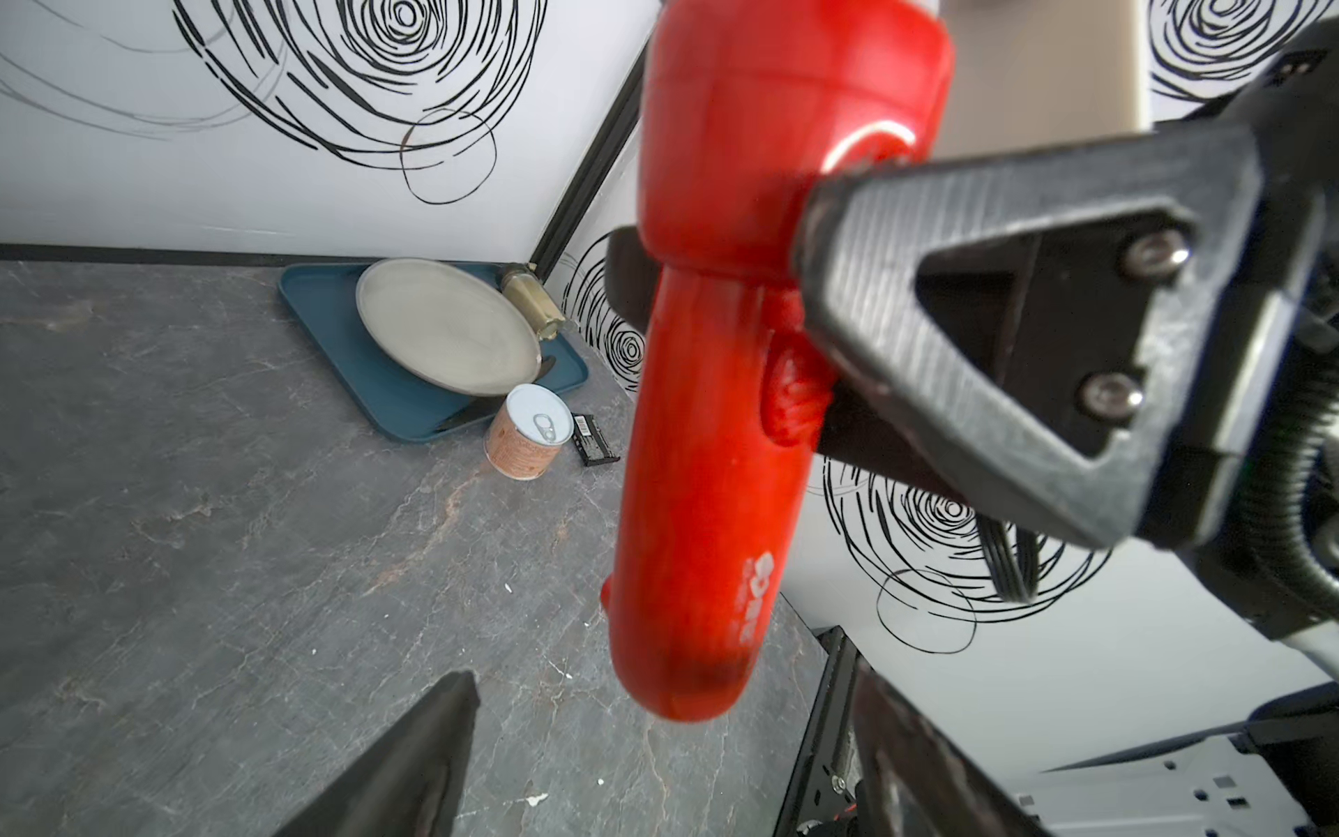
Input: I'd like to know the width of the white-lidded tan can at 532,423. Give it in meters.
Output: About 0.068 meters.
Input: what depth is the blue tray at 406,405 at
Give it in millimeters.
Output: 462 millimeters, roughly.
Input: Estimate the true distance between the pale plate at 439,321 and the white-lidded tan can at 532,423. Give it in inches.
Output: 7.2 inches or so.
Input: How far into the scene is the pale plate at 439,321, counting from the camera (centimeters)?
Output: Its depth is about 54.6 centimeters.
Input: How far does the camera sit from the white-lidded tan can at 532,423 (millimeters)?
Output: I'd estimate 476 millimeters.
